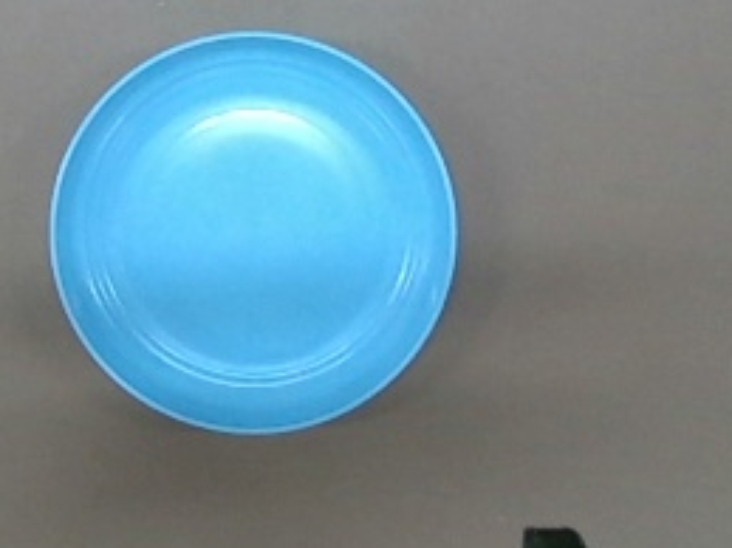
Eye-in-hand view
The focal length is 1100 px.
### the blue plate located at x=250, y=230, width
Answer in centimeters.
19.9 centimeters

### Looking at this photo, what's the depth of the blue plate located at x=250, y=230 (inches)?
21.7 inches

